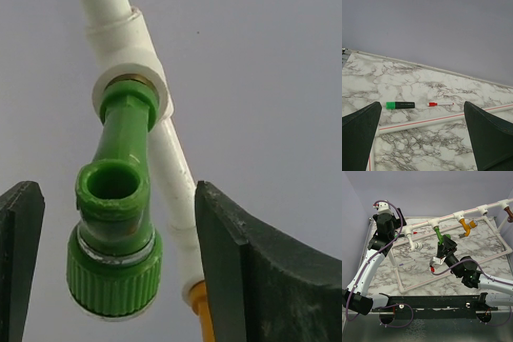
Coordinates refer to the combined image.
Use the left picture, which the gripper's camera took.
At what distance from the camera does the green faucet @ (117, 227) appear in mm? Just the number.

113

